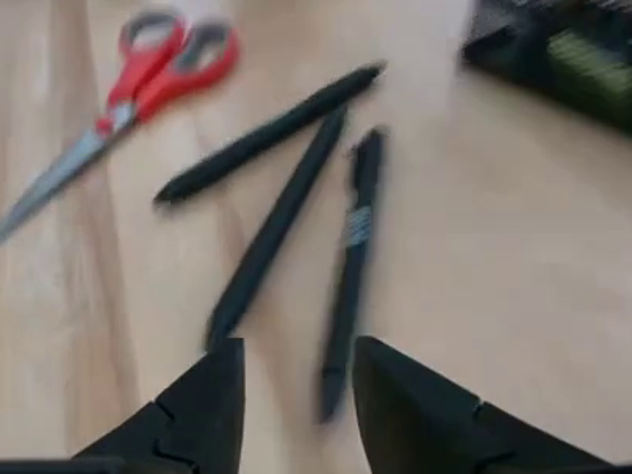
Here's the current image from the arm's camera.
**Question:** Which side edge of the image, left or right, would the red-handled scissors @ column 180, row 58 reach if pushed sideways along the longest route out?
**Answer:** Right

**Question:** Should I advise someone starting from the red-handled scissors @ column 180, row 58 to search to the right in the image for the black pen @ column 337, row 346?
**Answer:** Yes

**Question:** If pixel rows were numbered from the bottom of the photo upward, which of the black pen @ column 337, row 346 or the red-handled scissors @ column 180, row 58 would sit on a lower-numbered row?
**Answer:** The black pen

**Question:** Would the black pen @ column 337, row 346 need a longer hook than the red-handled scissors @ column 180, row 58 to pull it in to the camera?
**Answer:** No

**Question:** In a depth map coloured red for near and blue for far, would the black pen @ column 337, row 346 be redder than the red-handled scissors @ column 180, row 58?
**Answer:** Yes

